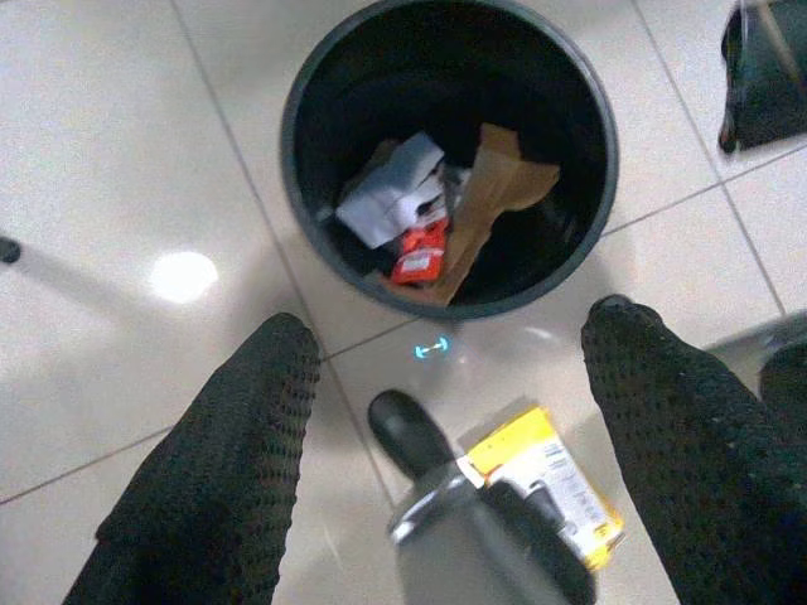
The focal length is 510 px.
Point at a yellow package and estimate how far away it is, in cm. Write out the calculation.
Pixel: (525, 454)
Edge pixels: (500, 426), (600, 567)
Span in pixels = √((600 - 500)² + (567 - 426)²) = 173 px
True span ≈ 20.5 cm
Distance from the camera = focal length × true span / span in pixels = 510 × 20.5 / 173 = 60.4 cm
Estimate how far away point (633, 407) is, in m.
0.080
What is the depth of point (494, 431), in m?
0.599
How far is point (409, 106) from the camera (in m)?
0.513
